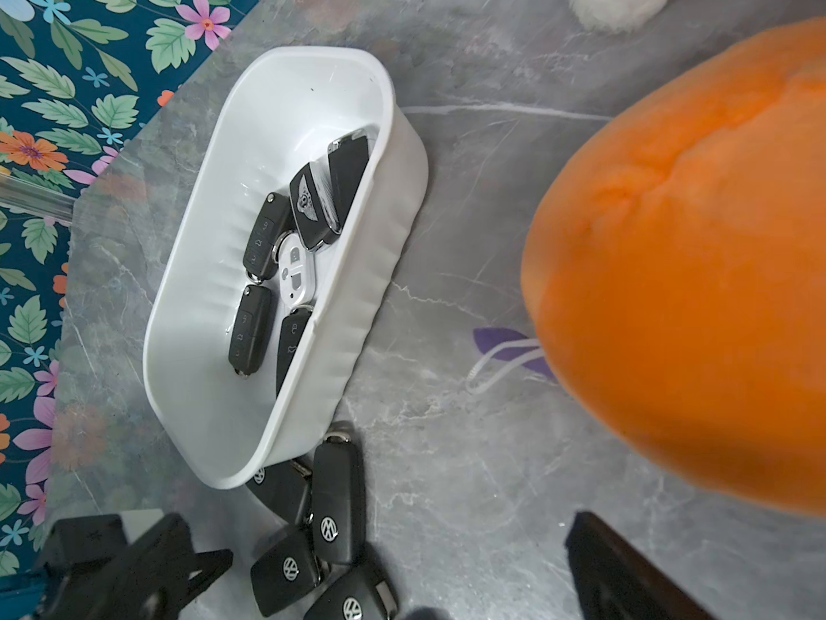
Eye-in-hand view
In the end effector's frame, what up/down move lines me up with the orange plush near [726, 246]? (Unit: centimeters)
up by 6.3 cm
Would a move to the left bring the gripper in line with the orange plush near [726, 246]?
no
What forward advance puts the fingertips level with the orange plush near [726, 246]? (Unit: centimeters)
approximately 1.6 cm
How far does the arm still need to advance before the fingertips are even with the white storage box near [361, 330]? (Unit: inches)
approximately 5.9 in
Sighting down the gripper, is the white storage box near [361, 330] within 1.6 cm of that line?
no
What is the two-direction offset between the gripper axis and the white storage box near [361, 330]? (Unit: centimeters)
left by 0.4 cm and down by 2.8 cm
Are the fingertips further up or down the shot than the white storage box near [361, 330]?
down
